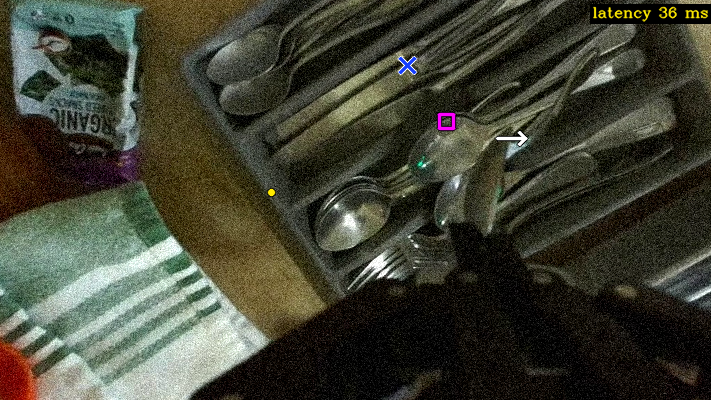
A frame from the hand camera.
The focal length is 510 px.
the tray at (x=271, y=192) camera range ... 381 mm
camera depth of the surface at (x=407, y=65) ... 366 mm
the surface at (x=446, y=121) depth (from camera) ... 365 mm
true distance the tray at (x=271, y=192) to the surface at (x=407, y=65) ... 136 mm
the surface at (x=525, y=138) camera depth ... 373 mm
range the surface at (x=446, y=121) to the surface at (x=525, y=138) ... 62 mm
